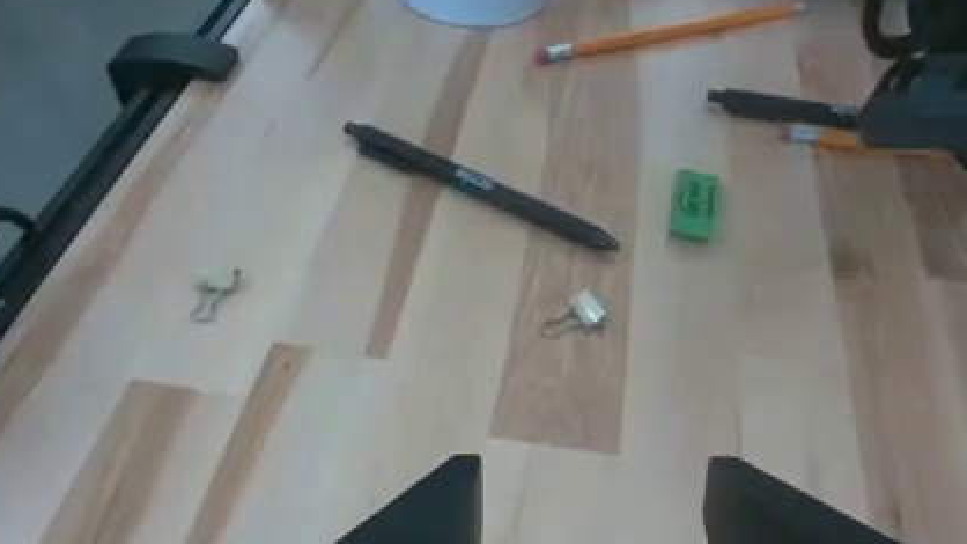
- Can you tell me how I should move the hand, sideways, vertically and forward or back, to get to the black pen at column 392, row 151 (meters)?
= left: 0.073, then up: 0.021, then forward: 0.264
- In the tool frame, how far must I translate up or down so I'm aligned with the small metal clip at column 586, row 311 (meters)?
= down: 0.033
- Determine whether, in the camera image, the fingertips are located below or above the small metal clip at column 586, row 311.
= below
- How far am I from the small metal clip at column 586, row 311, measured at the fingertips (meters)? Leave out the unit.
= 0.194
